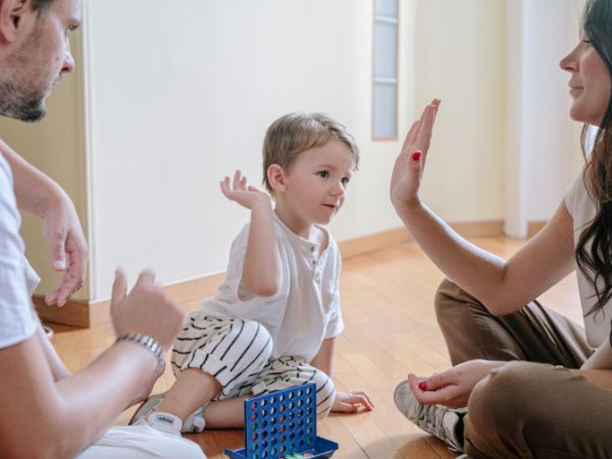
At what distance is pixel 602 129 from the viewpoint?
4.31ft

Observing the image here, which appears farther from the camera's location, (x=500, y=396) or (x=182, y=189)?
(x=182, y=189)

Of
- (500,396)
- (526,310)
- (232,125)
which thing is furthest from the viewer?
(232,125)

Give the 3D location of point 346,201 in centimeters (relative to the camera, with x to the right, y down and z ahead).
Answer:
(19, -13, 407)

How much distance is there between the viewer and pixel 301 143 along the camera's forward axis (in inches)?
74.3

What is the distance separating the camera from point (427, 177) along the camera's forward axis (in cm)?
497

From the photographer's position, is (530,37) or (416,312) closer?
(416,312)

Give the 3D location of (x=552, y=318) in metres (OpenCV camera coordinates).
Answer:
(0.47, 0.17, 1.62)

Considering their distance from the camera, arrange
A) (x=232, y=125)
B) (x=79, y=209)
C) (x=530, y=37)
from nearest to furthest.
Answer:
(x=79, y=209), (x=232, y=125), (x=530, y=37)

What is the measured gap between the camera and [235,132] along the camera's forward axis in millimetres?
3238

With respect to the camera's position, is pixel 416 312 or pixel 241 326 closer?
pixel 241 326

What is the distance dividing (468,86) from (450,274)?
11.2 ft

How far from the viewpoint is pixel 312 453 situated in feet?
5.01

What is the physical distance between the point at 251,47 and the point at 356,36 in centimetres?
94

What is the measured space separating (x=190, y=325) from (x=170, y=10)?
1.47m

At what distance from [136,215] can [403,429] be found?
1378 millimetres

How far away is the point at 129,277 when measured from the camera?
274cm

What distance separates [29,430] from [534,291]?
1042 millimetres

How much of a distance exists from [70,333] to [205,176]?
808 millimetres

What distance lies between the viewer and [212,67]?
3.11 m

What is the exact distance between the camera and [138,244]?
2.81 m

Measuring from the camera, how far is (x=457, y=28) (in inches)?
188

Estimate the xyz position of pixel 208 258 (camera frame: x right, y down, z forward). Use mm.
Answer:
(-361, 108, 3154)
